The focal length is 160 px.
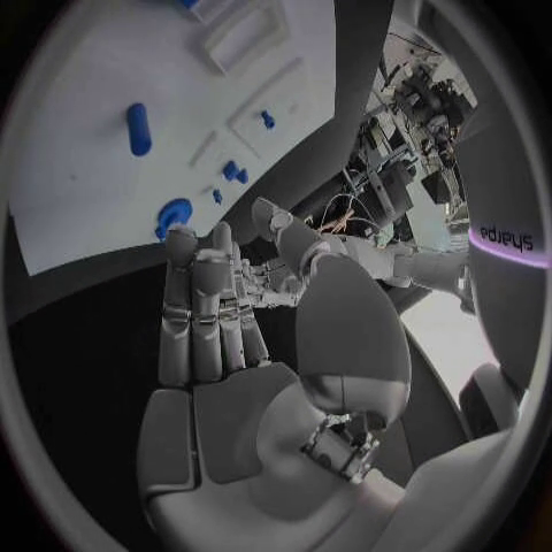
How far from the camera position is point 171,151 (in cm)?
13.7

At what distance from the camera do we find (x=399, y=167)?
41.03 inches

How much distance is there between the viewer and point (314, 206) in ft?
5.298

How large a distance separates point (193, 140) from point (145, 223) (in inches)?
5.44

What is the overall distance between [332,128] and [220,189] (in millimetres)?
285

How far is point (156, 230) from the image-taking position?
0.229 meters

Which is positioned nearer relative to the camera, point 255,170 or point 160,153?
point 160,153

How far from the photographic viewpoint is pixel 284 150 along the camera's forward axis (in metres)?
0.280

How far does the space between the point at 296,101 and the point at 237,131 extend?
94 millimetres

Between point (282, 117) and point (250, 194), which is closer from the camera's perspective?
point (282, 117)

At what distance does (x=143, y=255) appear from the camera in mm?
267

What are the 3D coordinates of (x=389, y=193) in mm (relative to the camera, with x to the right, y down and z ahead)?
(1107, -620, 1144)

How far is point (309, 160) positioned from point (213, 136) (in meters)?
0.324

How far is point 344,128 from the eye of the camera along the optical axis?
1.006 feet

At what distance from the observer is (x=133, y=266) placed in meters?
0.272

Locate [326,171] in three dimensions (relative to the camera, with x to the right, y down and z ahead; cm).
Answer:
(21.8, -33.6, 55.4)

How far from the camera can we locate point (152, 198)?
17.1cm

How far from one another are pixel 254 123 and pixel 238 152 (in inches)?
1.92

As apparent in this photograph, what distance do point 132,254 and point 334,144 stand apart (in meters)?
0.544

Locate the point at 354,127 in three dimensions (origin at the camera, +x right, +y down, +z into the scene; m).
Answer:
(0.229, -0.330, 0.319)

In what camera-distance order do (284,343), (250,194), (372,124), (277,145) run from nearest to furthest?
(277,145), (250,194), (372,124), (284,343)

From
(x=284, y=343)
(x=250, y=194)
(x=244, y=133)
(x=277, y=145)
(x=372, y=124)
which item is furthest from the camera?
(x=284, y=343)

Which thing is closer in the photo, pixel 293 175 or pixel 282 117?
pixel 282 117
